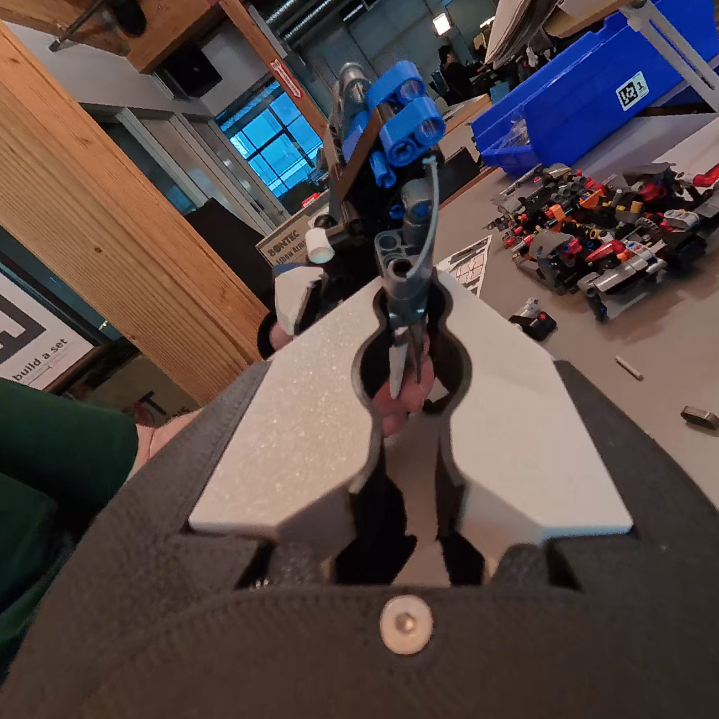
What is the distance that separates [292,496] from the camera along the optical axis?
71 millimetres

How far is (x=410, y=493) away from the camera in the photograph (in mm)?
295

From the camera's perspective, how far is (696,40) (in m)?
0.483

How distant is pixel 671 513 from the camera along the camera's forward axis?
6.3 cm

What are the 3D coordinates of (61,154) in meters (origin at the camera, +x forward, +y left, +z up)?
(0.735, 0.461, 0.328)

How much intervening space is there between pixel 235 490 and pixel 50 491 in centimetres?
41.9

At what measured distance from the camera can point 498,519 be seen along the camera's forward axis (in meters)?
0.068

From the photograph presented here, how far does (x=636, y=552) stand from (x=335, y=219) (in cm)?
11.1

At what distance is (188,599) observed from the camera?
6.1cm

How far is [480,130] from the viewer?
69.7cm

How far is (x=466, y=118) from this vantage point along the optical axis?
1.783 meters

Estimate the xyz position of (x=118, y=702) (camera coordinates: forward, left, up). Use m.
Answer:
(0.050, 0.023, -0.033)

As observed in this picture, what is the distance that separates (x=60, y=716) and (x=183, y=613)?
0.044ft

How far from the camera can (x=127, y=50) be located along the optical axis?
4710 millimetres

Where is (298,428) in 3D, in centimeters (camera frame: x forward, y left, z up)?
(8.2, 1.0, -1.1)
